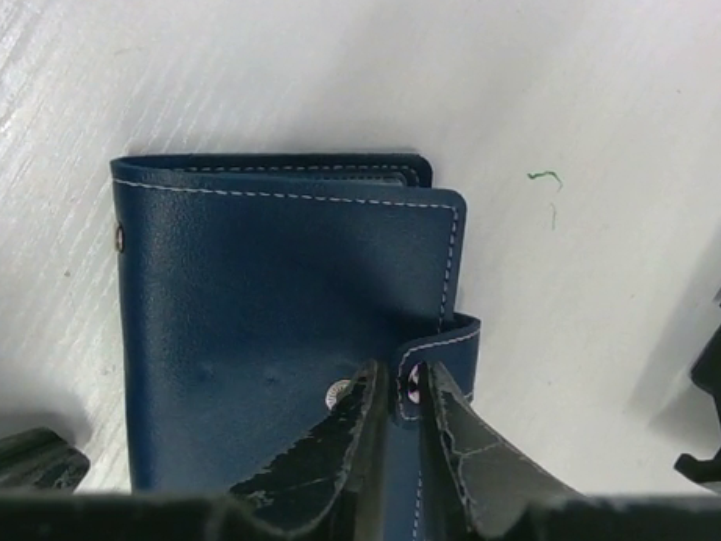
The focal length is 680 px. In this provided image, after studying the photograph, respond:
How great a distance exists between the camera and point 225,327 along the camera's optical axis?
0.153m

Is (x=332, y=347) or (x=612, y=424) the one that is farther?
(x=612, y=424)

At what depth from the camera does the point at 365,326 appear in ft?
0.516

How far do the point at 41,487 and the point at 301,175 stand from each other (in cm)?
8.9

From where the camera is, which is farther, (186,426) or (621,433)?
(621,433)

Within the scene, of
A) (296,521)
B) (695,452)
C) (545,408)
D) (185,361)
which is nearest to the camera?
(296,521)

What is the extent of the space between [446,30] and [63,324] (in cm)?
11.3

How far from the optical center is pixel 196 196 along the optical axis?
5.66 inches

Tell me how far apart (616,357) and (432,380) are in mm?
102

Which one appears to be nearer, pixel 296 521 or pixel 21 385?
pixel 296 521

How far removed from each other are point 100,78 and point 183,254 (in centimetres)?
4.0

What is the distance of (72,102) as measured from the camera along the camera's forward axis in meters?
0.147

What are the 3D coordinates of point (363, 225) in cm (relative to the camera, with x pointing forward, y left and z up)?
(15.0, -0.1, 1.0)

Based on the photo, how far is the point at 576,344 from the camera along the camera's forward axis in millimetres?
200

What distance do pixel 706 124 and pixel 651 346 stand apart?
2.73 inches

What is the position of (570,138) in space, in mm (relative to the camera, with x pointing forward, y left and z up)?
(179, -56, 35)

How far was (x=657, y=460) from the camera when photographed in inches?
8.80

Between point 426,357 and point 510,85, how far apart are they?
0.236 ft

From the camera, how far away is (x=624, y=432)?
0.216 m

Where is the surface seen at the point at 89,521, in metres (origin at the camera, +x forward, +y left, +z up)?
(0.034, 0.014, -0.013)

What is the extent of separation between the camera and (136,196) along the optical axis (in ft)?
0.472

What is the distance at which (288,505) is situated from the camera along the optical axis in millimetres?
73

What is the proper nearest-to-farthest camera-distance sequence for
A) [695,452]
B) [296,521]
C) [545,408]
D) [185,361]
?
[296,521] < [185,361] < [545,408] < [695,452]
